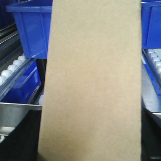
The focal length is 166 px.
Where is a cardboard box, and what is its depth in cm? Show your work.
Position in the image: (92, 84)
Opposite edges: (45, 80), (140, 80)
Size in pixels = 140 - 45 = 95 px
Physical size ~ 4.8 cm
Depth = focal length * physical size / size in pixels = 166 * 4.8 / 95 = 8.4 cm
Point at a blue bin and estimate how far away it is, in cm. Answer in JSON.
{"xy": [33, 30], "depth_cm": 53.5}
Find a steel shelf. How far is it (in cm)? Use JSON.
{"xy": [5, 108], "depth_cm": 34.6}
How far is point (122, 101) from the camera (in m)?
0.08
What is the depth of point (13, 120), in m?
0.36
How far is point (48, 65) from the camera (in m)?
0.09
